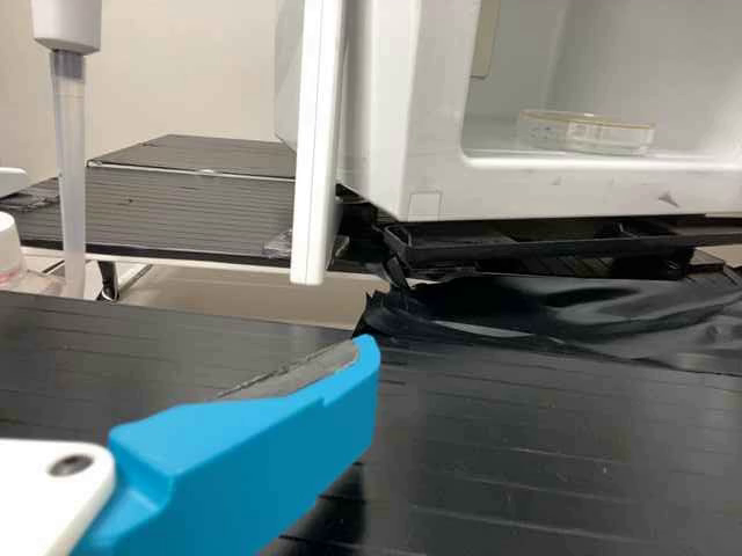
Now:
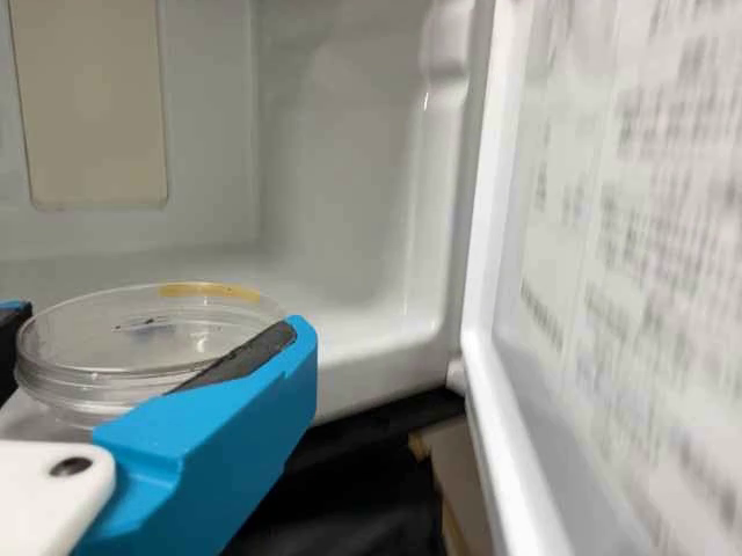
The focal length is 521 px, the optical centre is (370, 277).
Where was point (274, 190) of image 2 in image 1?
[576, 68]
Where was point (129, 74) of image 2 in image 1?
out of view
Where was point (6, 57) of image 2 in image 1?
out of view
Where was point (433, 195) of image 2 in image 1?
out of view
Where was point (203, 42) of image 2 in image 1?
out of view
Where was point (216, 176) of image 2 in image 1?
[527, 56]
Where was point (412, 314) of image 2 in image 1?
[725, 152]
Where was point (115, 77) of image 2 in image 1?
out of view
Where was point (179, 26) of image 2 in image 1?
out of view
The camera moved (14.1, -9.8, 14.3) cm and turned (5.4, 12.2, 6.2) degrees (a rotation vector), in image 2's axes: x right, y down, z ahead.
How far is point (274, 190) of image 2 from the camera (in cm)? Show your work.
Same point in image 1: (576, 68)
Lens distortion: small
Without the rotation = (576, 68) rotated by (-5.4, -12.2, -6.2) degrees = (433, 119)
Shift in x = 433 − 274 = 159 px
Pixels from centre = 433 − 370 = 63 px
Depth = (focal length × move right − pixels from centre × move ahead) ÷ shift = (521 × 14.1 − 63 × 14.3) ÷ 159 = (7346.1 − 900.9) ÷ 159 = 6445.2 ÷ 159 = 40.5 cm
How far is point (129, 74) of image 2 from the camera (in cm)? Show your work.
Same point in image 1: out of view, so can't triangulate
Estimated depth ≈ 36.5 cm
